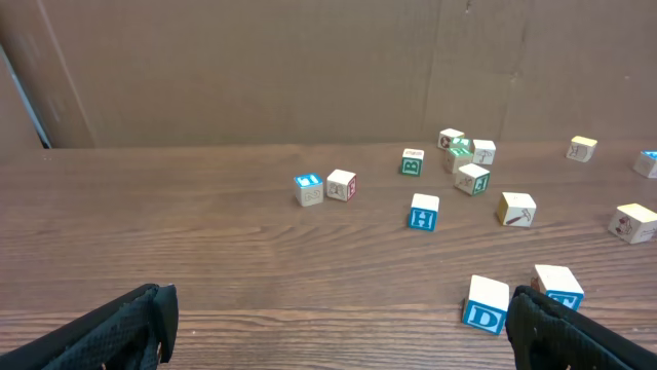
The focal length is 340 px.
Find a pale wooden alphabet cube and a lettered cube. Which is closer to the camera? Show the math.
Pale wooden alphabet cube: at (582, 145), depth: about 52.6 cm
Lettered cube: at (487, 302), depth: about 26.2 cm
Compare the depths: 26.2 < 52.6
Answer: lettered cube
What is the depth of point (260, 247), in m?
0.37
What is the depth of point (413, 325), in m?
0.28
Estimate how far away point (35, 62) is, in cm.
58.1
